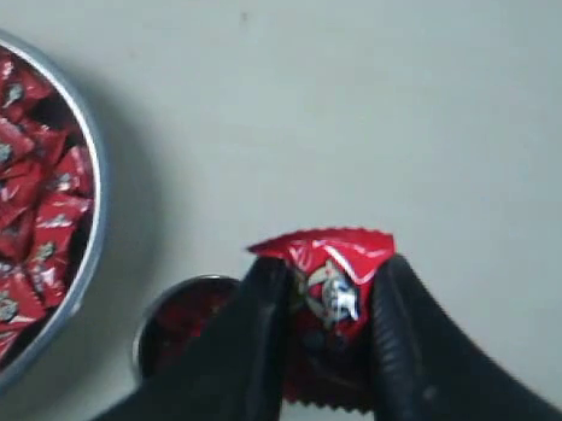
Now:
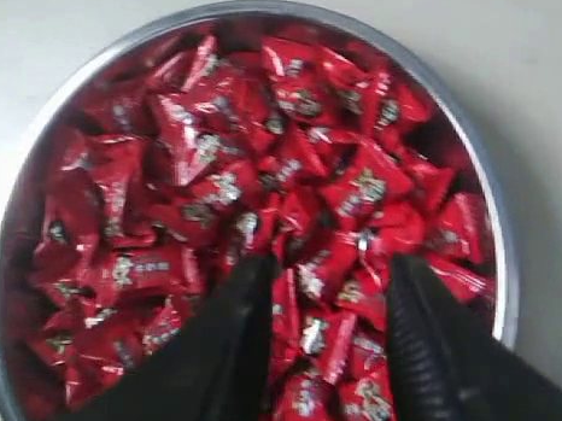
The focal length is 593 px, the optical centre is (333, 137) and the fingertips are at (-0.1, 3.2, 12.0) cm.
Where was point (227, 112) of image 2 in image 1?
out of view
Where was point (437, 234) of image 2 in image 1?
[55, 178]
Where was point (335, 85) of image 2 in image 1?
out of view
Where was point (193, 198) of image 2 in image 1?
out of view
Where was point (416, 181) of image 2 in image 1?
[37, 142]
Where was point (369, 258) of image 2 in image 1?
out of view
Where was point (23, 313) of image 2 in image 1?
out of view
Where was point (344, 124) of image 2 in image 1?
out of view
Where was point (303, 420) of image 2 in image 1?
out of view
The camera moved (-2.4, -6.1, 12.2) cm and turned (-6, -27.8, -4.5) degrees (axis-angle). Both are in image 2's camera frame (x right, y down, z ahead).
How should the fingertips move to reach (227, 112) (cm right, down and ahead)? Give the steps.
Same point in image 1: out of view, so can't triangulate
Depth by eye ≈ 28.0 cm
Right of the camera = (x − centre x) × depth / focal length = (227 − 333) × 28.0 / 593 = -5.0 cm
Down from the camera = (y − centre y) × depth / focal length = (112 − 137) × 28.0 / 593 = -1.2 cm
Offset = (right, down, depth) − fingertips = (-5.0, -1.2, 28.0) − (-0.1, 3.2, 12.0) = (-4.9, -4.4, 16.0) cm
Would the fingertips close on that exact spot? no
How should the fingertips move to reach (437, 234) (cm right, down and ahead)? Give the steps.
Same point in image 1: (55, 178)
Lens distortion: small
Corrected for the turn = (55, 178) rotated by (6, 27.8, 4.5) degrees = (361, 105)
Disparity in y = 105 − 234 = -129 px
Pixels from centre = 105 − 137 = -32 px
Depth = (focal length × move down − pixels from centre × move ahead) / disparity = (593 × (-6.1) − (-32) × 12.2) / (-129) = (-3617.3 − (-390.4)) / (-129) = -3226.9 / (-129) = 25.0 cm
Right of the camera = (x − centre x) × depth / focal length = (437 − 333) × 25.0 / 593 = 4.4 cm
Down from the camera = (y − centre y) × depth / focal length = (234 − 137) × 25.0 / 593 = 4.1 cm
Offset = (right, down, depth) − fingertips = (4.4, 4.1, 25.0) − (-0.1, 3.2, 12.0) = (4.5, 0.9, 13.0) cm
Would the fingertips close on that exact spot? no
